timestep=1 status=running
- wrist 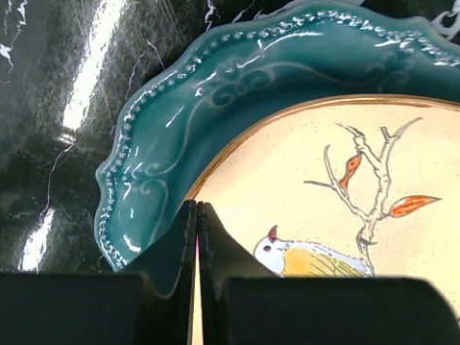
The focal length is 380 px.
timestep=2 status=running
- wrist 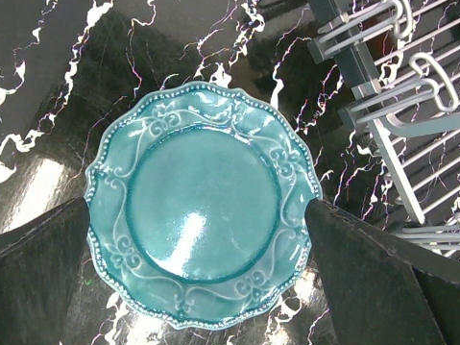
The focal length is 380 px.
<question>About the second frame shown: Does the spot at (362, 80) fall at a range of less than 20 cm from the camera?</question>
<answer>No.</answer>
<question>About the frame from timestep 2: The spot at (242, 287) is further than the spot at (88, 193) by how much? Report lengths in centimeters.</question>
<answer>4.4</answer>
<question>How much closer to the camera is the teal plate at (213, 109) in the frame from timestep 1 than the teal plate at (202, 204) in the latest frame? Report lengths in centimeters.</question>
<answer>16.7</answer>
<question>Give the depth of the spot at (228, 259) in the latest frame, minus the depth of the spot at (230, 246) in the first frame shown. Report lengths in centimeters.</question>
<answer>23.8</answer>
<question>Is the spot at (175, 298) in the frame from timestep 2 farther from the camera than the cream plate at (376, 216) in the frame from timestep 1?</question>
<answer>Yes.</answer>
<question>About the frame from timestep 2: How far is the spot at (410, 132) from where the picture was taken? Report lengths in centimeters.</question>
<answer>28.8</answer>
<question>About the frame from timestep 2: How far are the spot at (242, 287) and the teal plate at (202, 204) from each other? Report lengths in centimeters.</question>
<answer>8.0</answer>
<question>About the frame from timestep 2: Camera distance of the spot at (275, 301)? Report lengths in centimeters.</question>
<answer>35.6</answer>
